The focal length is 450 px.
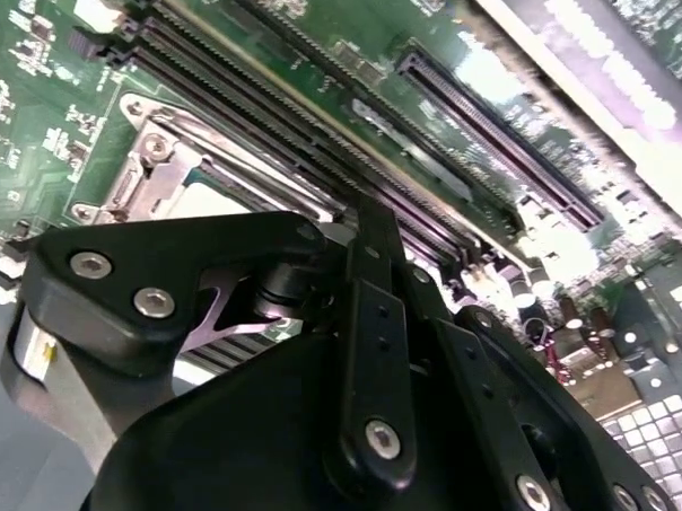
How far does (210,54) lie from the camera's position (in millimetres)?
132

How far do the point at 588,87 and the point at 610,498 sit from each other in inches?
2.72

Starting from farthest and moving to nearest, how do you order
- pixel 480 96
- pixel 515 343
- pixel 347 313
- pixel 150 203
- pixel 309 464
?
pixel 150 203, pixel 480 96, pixel 515 343, pixel 347 313, pixel 309 464

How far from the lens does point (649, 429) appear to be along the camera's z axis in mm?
169

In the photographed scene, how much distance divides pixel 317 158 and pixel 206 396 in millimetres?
104

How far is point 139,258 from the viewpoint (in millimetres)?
81

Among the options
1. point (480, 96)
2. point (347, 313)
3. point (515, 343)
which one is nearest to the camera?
point (347, 313)

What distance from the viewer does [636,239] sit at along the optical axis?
170mm

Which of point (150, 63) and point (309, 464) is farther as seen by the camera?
point (150, 63)

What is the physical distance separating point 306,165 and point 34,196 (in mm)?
112

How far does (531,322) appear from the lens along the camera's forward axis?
189mm

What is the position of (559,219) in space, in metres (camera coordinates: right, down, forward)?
(0.081, -0.013, 0.165)

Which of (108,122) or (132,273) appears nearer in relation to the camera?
(132,273)

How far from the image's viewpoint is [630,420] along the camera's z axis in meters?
0.18

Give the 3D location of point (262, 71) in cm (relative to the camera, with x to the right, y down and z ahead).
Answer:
(-2.4, -5.5, 13.3)

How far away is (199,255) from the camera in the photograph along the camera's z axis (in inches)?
3.54

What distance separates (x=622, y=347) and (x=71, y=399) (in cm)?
19.9

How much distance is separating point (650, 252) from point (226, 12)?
174mm

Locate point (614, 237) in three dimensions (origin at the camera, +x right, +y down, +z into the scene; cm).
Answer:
(10.4, -0.7, 17.0)

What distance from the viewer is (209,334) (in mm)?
100

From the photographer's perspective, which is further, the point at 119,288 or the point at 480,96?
the point at 480,96

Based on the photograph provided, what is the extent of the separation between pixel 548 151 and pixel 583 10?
0.311 ft

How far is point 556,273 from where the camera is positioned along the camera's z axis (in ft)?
0.60
